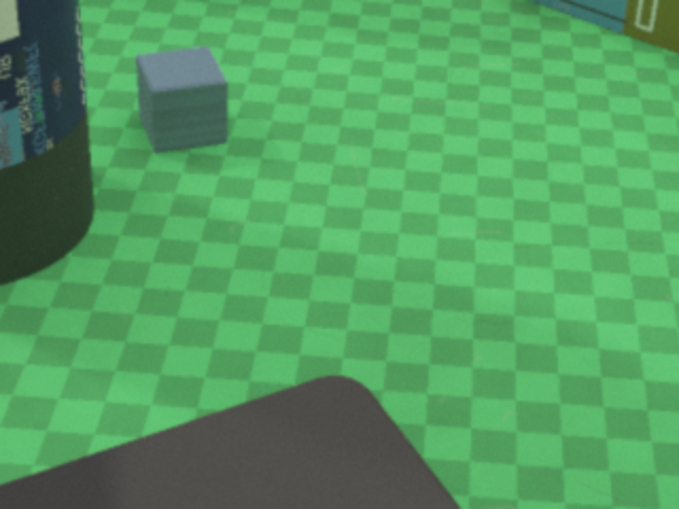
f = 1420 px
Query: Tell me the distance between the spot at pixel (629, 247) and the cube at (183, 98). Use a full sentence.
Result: The straight-line distance between the spot at pixel (629, 247) and the cube at (183, 98) is 154 millimetres.
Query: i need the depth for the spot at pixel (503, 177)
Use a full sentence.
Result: In this image, the depth of the spot at pixel (503, 177) is roughly 479 millimetres.
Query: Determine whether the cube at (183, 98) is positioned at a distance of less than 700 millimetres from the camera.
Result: yes
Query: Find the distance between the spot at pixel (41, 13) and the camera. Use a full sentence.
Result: The depth at the spot at pixel (41, 13) is 387 millimetres.
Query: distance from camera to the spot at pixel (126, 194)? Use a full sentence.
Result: Relative to the camera, the spot at pixel (126, 194) sits at a depth of 464 millimetres.
